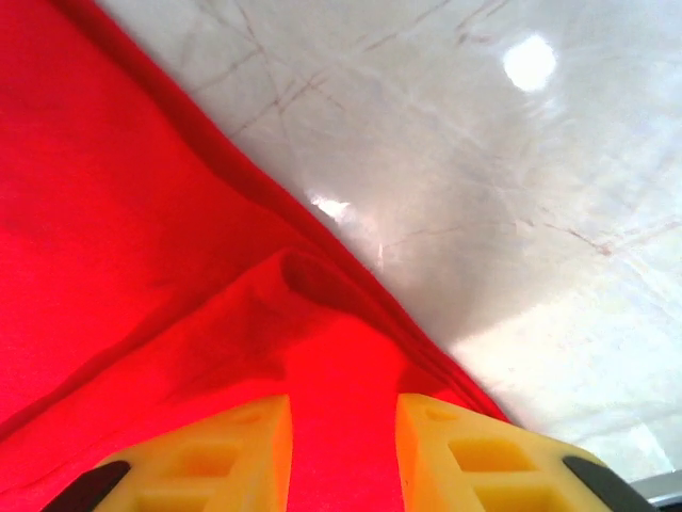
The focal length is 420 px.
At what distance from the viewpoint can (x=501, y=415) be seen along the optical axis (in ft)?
0.371

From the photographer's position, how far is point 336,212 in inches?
2.82

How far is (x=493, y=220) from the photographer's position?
0.074 m

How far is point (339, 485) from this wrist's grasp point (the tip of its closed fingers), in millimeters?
37

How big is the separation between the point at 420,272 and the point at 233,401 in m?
0.051

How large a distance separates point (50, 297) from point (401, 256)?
2.60 inches

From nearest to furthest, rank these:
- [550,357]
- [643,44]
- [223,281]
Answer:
[643,44] < [223,281] < [550,357]

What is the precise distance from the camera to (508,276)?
83 mm

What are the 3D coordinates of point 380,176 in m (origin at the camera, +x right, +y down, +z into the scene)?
(0.007, -0.013, 0.068)

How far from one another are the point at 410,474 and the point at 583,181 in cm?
6.0

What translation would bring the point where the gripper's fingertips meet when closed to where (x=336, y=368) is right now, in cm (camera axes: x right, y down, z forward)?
(-0.1, -1.1, -0.3)

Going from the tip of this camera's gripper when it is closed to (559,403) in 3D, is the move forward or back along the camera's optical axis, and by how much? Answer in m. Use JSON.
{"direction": "forward", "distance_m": 0.022}

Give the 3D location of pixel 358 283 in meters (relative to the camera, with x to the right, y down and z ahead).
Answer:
(0.004, 0.005, 0.079)

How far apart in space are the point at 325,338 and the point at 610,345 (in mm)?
69

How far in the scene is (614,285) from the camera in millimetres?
86

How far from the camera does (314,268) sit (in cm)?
7.5

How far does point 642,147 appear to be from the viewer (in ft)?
0.217

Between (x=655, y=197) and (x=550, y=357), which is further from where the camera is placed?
(x=550, y=357)

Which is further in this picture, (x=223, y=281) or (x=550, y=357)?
(x=550, y=357)

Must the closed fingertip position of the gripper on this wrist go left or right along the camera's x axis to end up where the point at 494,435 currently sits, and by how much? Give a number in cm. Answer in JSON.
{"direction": "right", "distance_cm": 2.5}

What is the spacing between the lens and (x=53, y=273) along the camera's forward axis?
75 mm

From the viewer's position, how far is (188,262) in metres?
0.074

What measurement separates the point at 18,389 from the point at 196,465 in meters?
0.052

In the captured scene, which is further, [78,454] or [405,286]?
[78,454]

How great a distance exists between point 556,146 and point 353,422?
74 mm

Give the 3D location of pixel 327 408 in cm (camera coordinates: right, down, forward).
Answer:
(-0.2, 3.5, 9.7)

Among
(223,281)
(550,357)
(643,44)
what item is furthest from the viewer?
(550,357)
